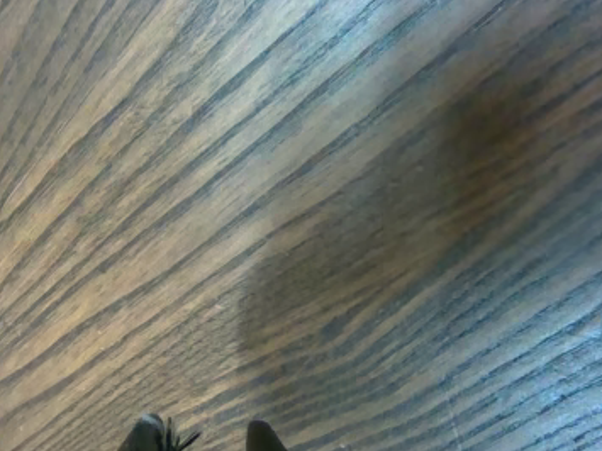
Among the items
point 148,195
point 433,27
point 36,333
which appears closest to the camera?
point 433,27

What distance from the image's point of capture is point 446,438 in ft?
0.391

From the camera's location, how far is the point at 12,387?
6.07 inches

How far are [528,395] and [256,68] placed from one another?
0.269ft

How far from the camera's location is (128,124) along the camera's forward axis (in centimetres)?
11.9

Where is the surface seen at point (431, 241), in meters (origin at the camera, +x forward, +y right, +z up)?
(0.109, 0.024, -0.003)

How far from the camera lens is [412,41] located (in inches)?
3.92

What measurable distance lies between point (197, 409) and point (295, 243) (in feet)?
0.176

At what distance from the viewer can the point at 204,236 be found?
121 mm

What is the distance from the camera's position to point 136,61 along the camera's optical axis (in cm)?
11.4

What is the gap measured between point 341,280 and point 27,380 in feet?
0.333

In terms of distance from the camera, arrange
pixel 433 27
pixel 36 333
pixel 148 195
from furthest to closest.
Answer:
pixel 36 333, pixel 148 195, pixel 433 27

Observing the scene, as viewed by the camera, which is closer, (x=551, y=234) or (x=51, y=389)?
(x=551, y=234)

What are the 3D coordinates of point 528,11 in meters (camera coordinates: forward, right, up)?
(0.094, 0.035, 0.034)

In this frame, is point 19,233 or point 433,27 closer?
point 433,27

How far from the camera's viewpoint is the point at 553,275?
10.5cm

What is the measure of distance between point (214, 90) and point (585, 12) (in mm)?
64

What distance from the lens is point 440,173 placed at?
0.105 meters

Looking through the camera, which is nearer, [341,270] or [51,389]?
[341,270]

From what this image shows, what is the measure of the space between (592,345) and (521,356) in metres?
0.012

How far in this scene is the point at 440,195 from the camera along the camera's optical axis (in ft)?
0.347

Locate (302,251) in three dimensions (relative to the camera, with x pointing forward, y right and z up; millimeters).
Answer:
(116, 0, -6)

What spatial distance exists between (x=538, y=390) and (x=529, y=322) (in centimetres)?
1.4
